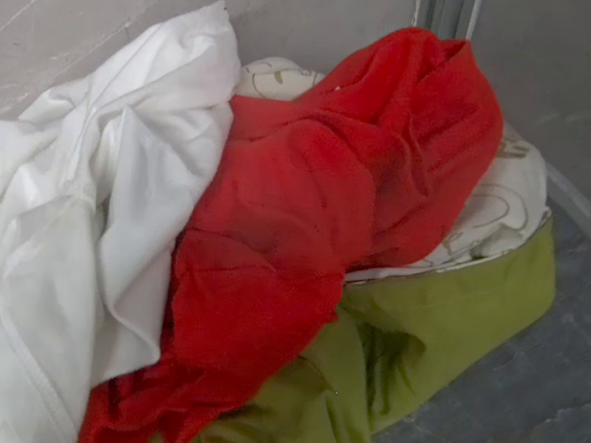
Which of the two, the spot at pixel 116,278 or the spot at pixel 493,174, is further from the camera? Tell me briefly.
The farther one is the spot at pixel 493,174.
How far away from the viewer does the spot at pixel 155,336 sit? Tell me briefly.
Depth: 20.9 centimetres.
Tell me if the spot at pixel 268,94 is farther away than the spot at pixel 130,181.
Yep.
